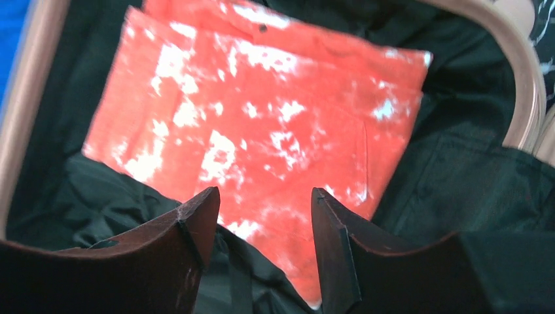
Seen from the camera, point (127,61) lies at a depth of 27 centimeters.
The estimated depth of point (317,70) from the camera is 26 centimeters.
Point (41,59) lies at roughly 25 centimeters from the camera.
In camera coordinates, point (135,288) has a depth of 6 centimeters.
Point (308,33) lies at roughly 26 centimeters from the camera.
